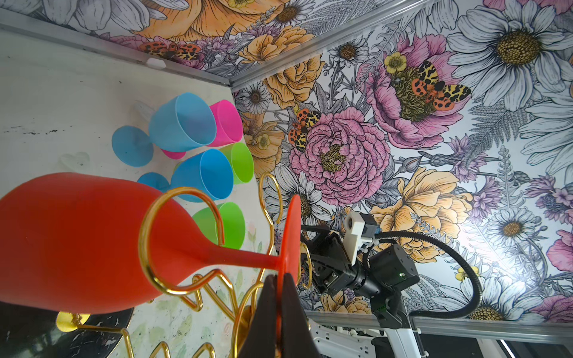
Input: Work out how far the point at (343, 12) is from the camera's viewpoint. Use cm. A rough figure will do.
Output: about 57 cm
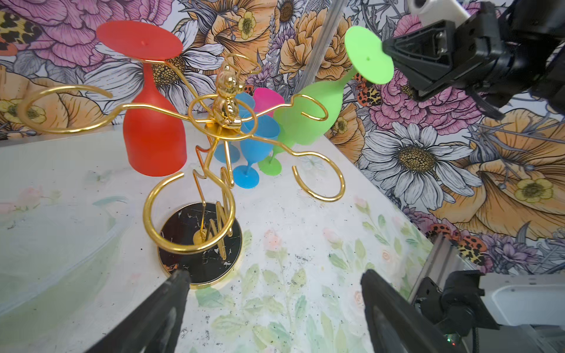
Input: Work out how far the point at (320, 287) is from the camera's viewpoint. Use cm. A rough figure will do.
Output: about 42 cm
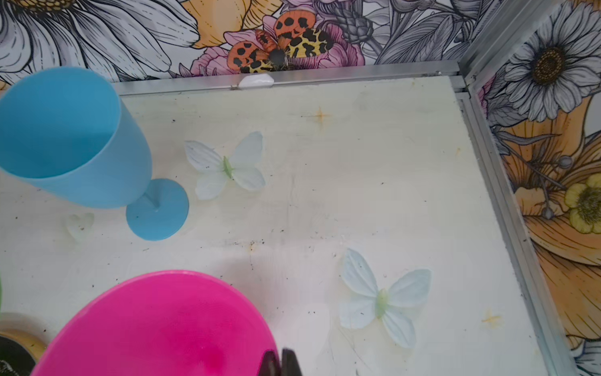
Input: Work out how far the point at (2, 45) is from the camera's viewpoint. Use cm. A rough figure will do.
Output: about 33 cm
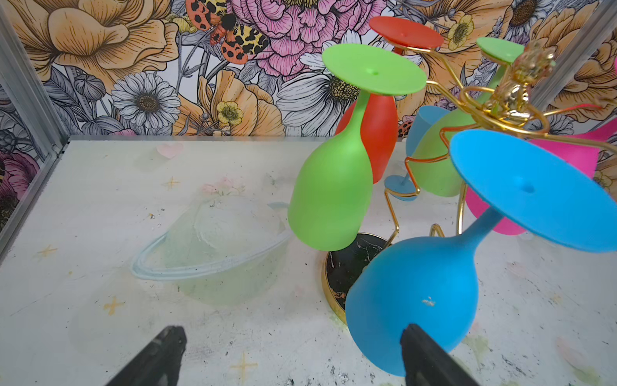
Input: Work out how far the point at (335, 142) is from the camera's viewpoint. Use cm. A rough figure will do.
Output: about 23 cm
